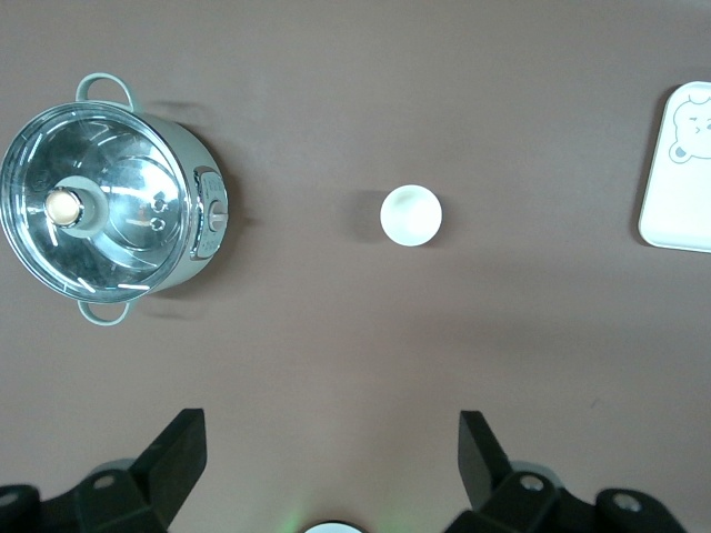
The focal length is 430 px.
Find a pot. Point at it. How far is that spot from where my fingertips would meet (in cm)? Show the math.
Where the fingertips would meet: pixel (332, 434), depth ≈ 16.4 cm
Pot: pixel (124, 169), depth ≈ 58.5 cm
Ahead = object depth − fingertip depth = 58.5 − 16.4 = 42.1 cm
Right of the fingertips ≈ -31.0 cm
Down from the fingertips ≈ -20.2 cm
Straight-line distance = √(ahead² + right² + down²) = √(42.1² + (-31.0)² + (-20.2)²) = 56.0 cm
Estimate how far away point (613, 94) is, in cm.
58.4
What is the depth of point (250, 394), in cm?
69.4
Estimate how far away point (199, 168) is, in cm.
54.3
